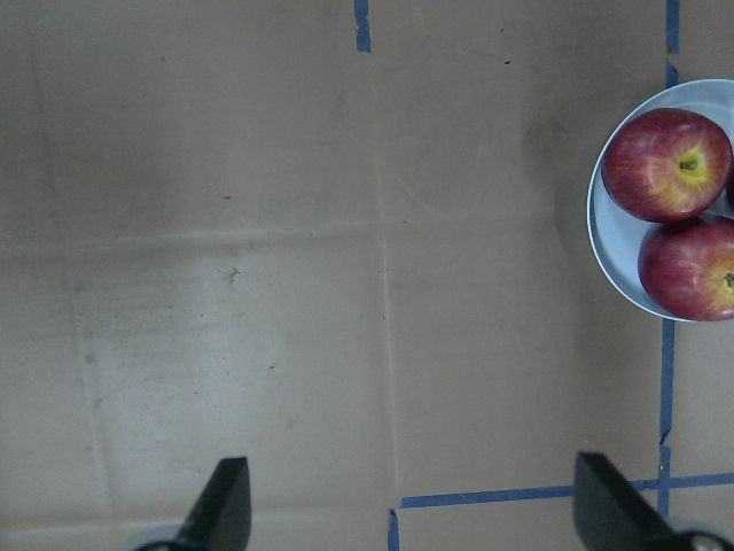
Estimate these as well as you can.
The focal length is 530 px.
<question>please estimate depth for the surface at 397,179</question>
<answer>41.4 cm</answer>
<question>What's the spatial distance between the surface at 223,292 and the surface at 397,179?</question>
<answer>16.5 cm</answer>
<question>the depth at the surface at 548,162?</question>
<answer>41.4 cm</answer>
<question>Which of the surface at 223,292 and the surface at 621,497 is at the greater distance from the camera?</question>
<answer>the surface at 223,292</answer>
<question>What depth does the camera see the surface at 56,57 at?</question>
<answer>39.4 cm</answer>
